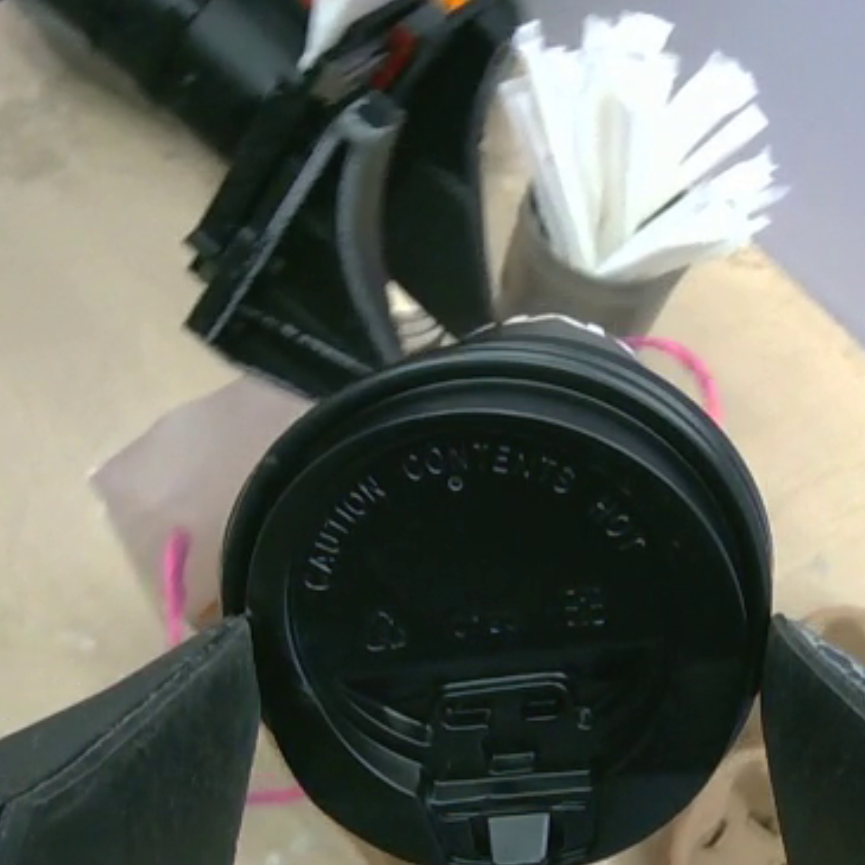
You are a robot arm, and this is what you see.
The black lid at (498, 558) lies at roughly 13.8 centimeters from the camera.
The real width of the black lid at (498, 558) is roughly 8.1 centimeters.
